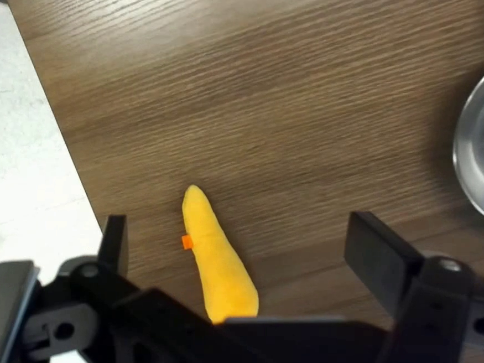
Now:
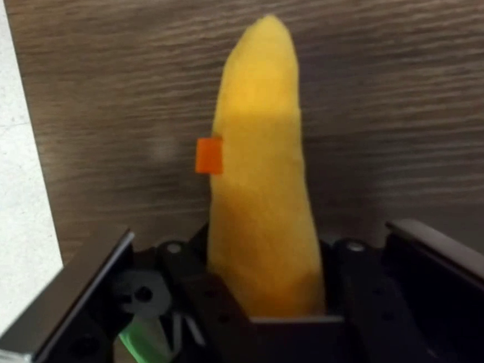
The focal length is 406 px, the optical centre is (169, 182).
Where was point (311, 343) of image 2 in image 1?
on the gripper
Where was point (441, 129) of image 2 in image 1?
[292, 216]
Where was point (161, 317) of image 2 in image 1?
on the gripper
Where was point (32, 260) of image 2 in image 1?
hidden
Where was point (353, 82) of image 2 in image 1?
[249, 204]
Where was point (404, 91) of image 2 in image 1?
[271, 204]
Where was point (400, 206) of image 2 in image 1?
[286, 252]
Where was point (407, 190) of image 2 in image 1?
[287, 244]
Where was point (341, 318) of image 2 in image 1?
on the gripper
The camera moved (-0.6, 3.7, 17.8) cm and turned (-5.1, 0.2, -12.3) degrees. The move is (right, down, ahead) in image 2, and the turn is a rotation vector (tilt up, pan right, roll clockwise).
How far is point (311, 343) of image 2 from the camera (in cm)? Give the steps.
In image 1: it moves with the camera, so can't triangulate
Depth by eye ~ 8.8 cm
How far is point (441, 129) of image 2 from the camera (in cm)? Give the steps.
In image 1: (292, 216)
Lens distortion: small
Corrected for the turn = (292, 216) rotated by (5.1, -0.2, 12.3) degrees = (284, 205)
Parallax in x = 284 - 441 = -157 px
Pixels from centre = 284 - 169 = 115 px
Depth = (focal length * move right - pixels from centre * move ahead) / parallax = (406 * (-0.6) - 115 * 17.8) / (-157) = (-243.6 - 2047) / (-157) = -2290.6 / (-157) = 14.6 cm
